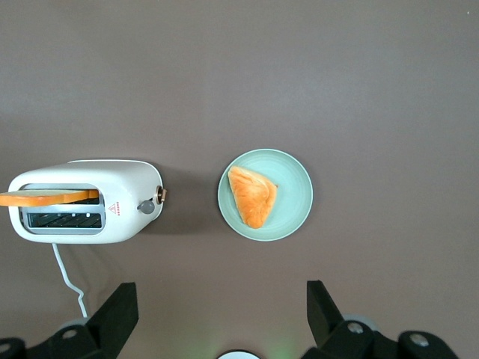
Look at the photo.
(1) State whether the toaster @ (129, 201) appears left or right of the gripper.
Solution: left
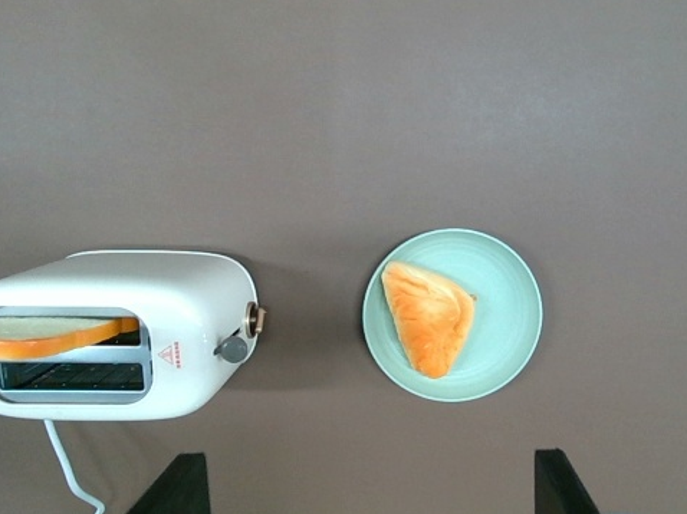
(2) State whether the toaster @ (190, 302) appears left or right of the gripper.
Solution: left
